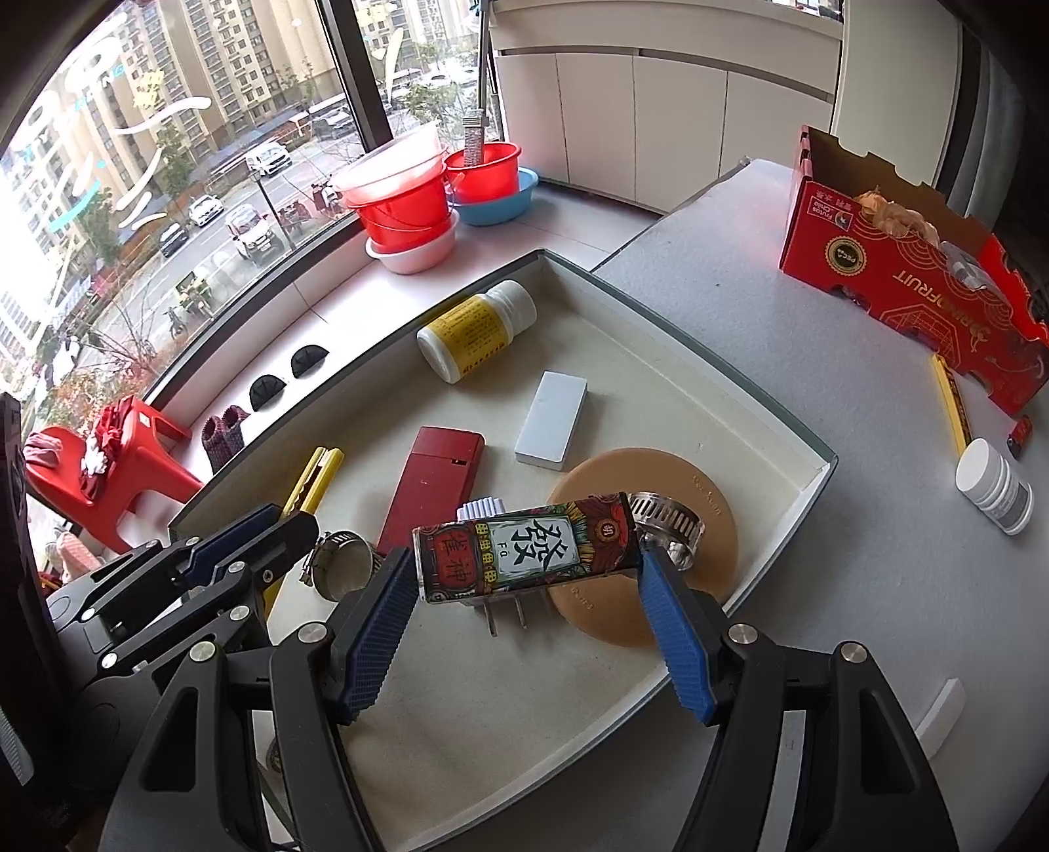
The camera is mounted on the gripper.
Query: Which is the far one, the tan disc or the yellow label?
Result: The yellow label.
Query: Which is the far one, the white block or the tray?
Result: The white block.
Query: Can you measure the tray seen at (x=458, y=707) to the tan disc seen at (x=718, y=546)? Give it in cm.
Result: 12.6 cm.
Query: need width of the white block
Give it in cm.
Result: 2.4 cm.
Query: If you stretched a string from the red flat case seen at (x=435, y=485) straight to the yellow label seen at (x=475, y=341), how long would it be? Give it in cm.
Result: 7.7 cm.
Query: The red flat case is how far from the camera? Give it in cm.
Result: 18.0 cm.
